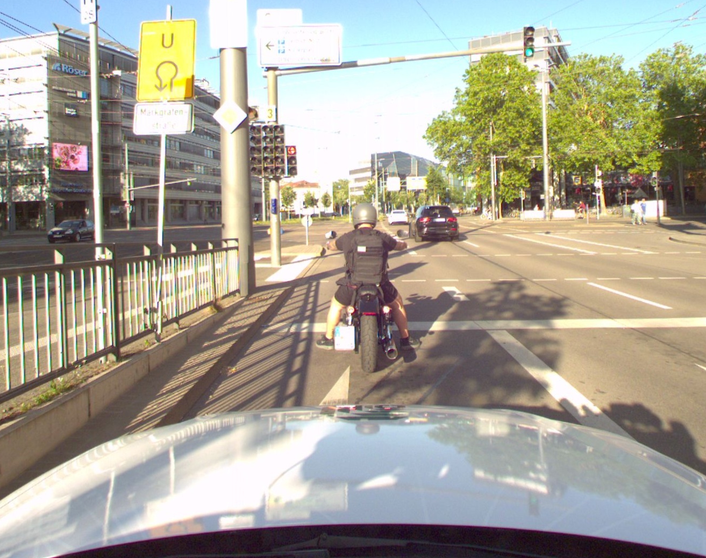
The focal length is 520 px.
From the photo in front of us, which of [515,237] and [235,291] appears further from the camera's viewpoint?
[515,237]

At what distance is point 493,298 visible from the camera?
29.5 ft

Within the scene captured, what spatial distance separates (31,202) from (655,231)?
7088cm

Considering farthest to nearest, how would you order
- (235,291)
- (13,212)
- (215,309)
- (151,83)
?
(13,212) → (235,291) → (215,309) → (151,83)

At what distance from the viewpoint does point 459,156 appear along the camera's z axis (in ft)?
218

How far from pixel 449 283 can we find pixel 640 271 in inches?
196

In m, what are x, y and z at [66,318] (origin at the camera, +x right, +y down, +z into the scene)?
(-1.95, 0.25, 3.62)

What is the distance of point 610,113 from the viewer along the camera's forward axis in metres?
63.0

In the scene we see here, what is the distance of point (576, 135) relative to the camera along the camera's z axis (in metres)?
57.6

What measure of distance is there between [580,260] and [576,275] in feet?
12.3

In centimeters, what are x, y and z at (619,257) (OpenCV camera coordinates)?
(800, -68, 1569)

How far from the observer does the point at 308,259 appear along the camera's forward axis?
1596cm

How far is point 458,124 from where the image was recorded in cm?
6011

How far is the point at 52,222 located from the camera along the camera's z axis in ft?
213

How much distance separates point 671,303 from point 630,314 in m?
1.33

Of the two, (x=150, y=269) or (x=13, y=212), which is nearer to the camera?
(x=150, y=269)

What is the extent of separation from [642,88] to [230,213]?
53.8 meters

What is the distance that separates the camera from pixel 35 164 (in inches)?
2518

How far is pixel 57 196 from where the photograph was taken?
65.1m

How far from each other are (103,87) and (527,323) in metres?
5.62

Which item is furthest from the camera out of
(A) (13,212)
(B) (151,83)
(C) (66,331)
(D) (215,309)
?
(A) (13,212)

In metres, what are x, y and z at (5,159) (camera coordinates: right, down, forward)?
(-44.28, -15.14, 65.10)

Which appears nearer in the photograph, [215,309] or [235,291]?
[215,309]
